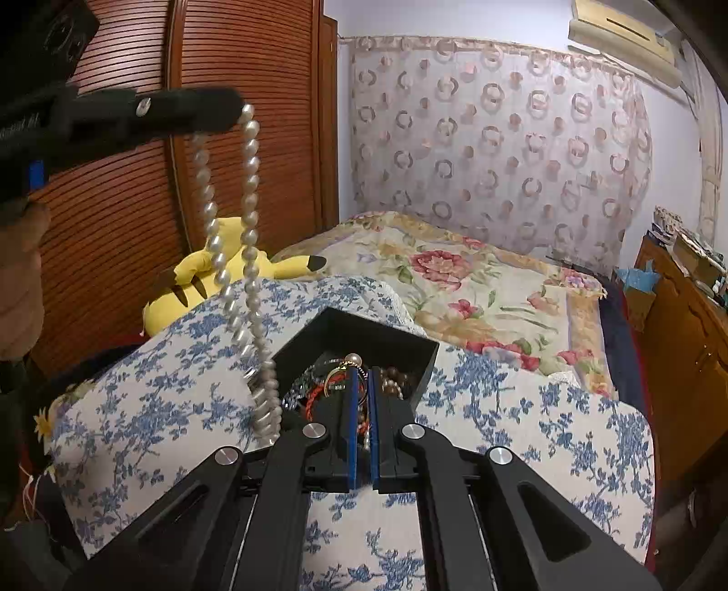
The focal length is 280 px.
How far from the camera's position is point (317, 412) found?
0.09 m

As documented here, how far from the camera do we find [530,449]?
8.19 inches

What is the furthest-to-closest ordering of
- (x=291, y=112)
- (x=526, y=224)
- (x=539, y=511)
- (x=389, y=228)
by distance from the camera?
(x=526, y=224)
(x=389, y=228)
(x=291, y=112)
(x=539, y=511)

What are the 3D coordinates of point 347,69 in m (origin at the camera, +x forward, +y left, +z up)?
(1.636, 0.117, 1.894)

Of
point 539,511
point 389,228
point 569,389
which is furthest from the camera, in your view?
point 389,228

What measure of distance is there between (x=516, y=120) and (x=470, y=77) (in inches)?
17.00

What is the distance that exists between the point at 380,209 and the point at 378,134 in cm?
63.3

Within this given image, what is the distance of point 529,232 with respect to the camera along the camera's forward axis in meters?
1.70

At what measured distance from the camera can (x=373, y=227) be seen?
1324mm

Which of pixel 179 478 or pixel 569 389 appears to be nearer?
pixel 179 478

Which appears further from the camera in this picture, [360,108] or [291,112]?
[360,108]

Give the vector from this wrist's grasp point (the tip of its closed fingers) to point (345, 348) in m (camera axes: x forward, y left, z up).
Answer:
(0.184, 0.021, -0.010)

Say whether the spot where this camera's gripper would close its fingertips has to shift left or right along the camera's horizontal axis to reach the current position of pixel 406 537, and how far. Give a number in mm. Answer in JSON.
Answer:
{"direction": "right", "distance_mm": 33}

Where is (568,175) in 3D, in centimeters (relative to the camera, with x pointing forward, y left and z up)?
(133.5, -136.5, 87.4)

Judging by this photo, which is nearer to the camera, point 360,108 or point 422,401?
point 422,401

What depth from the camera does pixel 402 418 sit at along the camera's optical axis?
0.285 feet

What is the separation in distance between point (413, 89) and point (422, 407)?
2.12 m

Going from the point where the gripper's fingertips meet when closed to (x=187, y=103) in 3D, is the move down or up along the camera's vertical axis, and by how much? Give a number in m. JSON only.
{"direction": "up", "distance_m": 0.109}

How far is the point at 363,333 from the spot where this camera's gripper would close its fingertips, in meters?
0.16

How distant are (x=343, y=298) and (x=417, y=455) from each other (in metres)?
0.69

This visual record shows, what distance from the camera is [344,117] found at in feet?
6.13

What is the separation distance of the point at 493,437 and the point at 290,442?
0.753 feet

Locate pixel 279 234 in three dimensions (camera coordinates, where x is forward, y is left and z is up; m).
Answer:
(1.178, 0.369, 0.319)

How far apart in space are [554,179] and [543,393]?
6.056 feet

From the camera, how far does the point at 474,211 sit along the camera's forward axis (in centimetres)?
184.0

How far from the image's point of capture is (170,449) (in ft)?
0.69

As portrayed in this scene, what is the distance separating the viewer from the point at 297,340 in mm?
270
